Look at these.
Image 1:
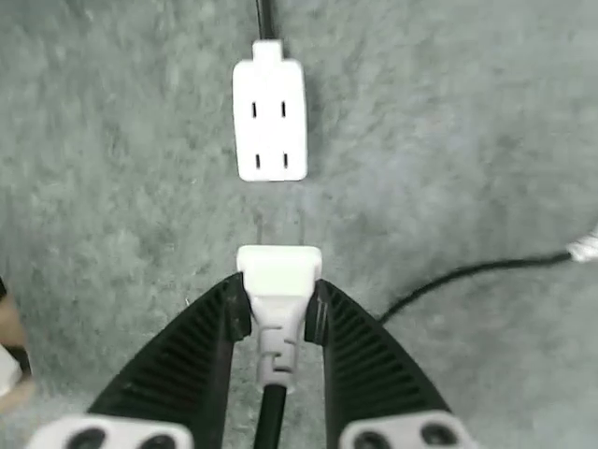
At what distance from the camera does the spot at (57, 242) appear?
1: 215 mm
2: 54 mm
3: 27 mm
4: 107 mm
1
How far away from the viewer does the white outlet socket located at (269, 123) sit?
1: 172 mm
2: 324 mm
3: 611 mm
1
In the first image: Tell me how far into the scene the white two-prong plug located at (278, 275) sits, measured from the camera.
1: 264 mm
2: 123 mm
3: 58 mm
2
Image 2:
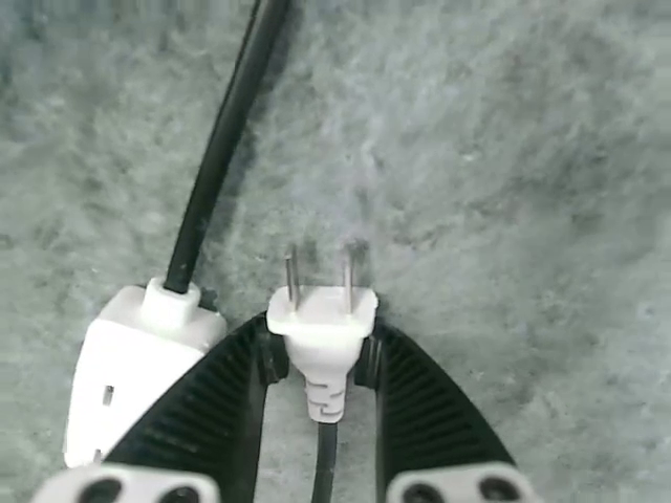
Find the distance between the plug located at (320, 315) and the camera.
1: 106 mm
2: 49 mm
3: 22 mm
1
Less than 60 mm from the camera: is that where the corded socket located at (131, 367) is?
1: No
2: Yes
1
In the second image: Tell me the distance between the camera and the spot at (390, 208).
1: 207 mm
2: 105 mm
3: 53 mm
2
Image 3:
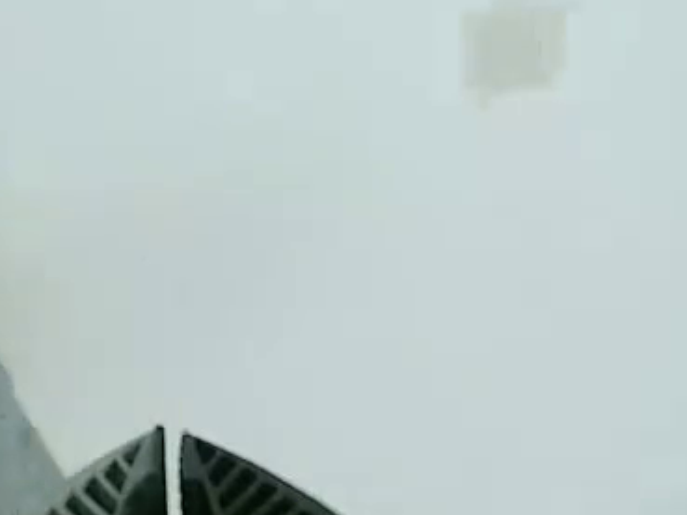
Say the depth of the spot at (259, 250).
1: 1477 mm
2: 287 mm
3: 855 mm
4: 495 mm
4
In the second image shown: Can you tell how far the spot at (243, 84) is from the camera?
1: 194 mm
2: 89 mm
2
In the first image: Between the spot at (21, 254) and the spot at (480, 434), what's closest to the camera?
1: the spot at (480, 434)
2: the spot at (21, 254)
2
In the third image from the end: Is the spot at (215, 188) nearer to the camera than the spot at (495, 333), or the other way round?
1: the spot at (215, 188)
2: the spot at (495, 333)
1
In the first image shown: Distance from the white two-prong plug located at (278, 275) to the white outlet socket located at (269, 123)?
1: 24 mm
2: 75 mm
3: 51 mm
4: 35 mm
2
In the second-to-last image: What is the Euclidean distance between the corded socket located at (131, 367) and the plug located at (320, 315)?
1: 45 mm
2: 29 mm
1
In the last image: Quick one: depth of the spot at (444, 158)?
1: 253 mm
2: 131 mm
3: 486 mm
3
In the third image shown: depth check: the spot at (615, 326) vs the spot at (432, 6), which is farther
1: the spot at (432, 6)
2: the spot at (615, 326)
2
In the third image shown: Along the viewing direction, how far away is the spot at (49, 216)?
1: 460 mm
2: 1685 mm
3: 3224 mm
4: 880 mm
1
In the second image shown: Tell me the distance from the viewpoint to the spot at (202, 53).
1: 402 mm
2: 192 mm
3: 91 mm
3
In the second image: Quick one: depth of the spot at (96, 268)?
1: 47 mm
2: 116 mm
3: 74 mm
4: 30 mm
2
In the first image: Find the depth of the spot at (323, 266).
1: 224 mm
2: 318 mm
1
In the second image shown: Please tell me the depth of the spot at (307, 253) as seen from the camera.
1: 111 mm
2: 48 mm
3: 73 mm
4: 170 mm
1
